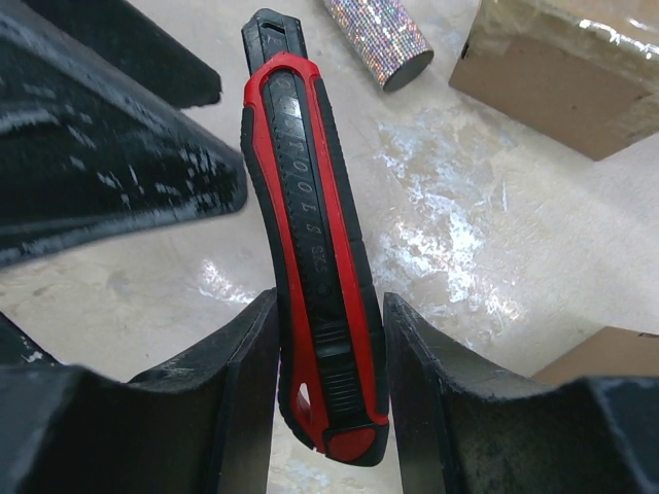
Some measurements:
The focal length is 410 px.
Relative to the camera, the spot at <327, 50> sits at a depth of 281 millimetres.
The spot at <526, 188> appears at a camera distance of 264 millimetres.
Looking at the spot at <439, 48> and the spot at <623, 341>, the one further back is the spot at <439, 48>.
